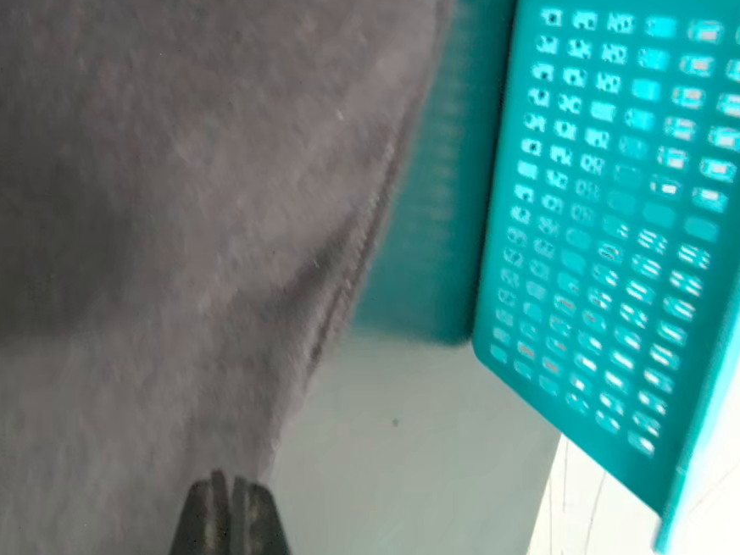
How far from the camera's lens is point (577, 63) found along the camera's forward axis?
0.788ft

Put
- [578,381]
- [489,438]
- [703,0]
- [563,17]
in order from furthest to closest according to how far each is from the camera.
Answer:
1. [489,438]
2. [578,381]
3. [563,17]
4. [703,0]

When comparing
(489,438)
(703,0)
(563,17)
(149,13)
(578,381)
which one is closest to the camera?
(149,13)

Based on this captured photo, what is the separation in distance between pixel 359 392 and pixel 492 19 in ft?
0.51

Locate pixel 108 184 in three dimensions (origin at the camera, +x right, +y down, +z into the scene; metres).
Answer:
(-0.042, -0.014, 0.083)

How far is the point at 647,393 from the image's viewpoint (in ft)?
0.88

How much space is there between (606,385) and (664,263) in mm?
61

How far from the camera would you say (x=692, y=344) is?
0.25 m

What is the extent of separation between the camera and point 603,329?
271mm

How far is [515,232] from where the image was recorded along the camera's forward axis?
287 millimetres

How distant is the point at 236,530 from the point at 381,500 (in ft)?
0.74

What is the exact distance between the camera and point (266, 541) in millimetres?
83

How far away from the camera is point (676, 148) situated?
0.741 ft

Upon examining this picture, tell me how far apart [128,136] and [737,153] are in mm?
201

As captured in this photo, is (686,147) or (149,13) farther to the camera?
(686,147)

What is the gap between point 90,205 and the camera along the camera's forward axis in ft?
0.27

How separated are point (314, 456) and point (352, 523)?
0.06m

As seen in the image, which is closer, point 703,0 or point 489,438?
point 703,0

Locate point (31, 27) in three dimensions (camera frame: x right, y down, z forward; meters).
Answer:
(-0.044, -0.030, 0.064)

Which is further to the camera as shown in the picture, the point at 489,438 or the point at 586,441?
the point at 489,438

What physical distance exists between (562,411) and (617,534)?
1.527 feet

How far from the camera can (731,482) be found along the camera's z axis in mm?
650

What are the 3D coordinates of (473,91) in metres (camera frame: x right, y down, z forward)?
(0.042, -0.076, 0.254)
